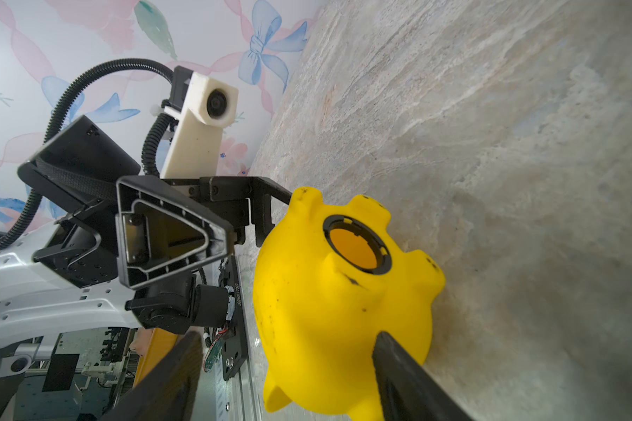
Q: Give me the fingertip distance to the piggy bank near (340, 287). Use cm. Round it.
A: 3 centimeters.
